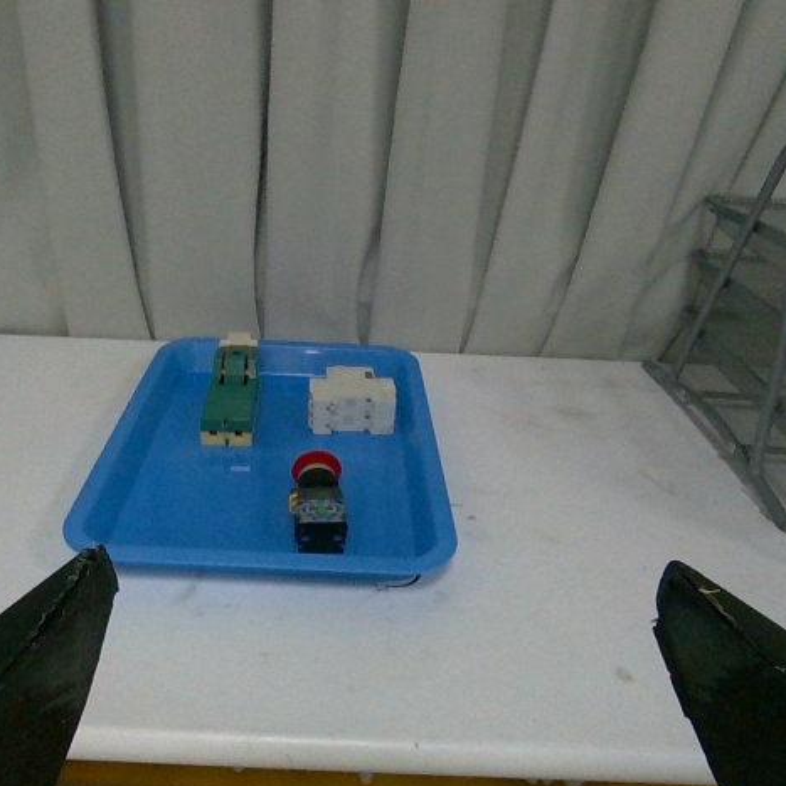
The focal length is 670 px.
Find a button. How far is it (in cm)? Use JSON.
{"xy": [317, 499], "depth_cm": 47.2}
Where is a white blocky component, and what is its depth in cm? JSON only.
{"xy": [352, 404], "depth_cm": 59.5}
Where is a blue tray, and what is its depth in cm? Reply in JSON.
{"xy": [147, 495], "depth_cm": 52.3}
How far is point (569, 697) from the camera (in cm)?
38.4
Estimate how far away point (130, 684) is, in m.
0.38
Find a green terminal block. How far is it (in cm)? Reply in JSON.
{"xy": [233, 389], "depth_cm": 60.6}
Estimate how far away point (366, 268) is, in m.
0.71
